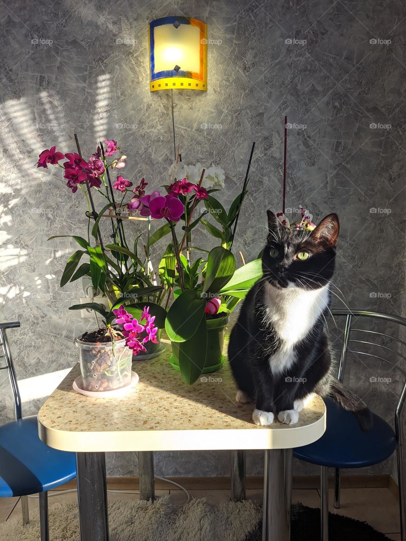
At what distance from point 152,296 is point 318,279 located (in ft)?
2.03

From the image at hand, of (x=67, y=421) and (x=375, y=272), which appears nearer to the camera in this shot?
(x=67, y=421)

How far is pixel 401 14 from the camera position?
1727mm

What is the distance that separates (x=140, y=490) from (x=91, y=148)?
1528mm

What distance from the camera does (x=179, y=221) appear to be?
1.80 m

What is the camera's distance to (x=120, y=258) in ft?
4.23

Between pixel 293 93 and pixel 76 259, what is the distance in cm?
120

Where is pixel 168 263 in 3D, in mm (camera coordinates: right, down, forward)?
(-110, -24, 1321)

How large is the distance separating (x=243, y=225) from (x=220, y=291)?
87 cm

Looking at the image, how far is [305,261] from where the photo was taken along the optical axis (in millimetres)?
786

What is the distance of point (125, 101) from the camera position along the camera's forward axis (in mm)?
1793

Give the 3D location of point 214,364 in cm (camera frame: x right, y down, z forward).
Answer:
(3, 26, 113)

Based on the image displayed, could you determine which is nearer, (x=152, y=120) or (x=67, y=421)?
(x=67, y=421)

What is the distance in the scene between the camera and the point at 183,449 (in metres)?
0.83

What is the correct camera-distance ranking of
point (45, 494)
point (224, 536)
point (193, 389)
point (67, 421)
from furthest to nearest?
point (224, 536) > point (45, 494) > point (193, 389) > point (67, 421)

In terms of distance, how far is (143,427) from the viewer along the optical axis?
84 cm

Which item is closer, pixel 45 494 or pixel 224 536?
pixel 45 494

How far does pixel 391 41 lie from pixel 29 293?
192 centimetres

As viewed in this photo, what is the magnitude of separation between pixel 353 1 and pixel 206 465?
7.09 ft

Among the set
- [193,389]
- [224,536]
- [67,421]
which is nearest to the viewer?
[67,421]

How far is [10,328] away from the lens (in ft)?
5.53

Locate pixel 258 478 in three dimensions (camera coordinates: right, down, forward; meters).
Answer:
(0.26, 0.98, 1.95)

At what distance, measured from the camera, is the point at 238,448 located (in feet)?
2.72
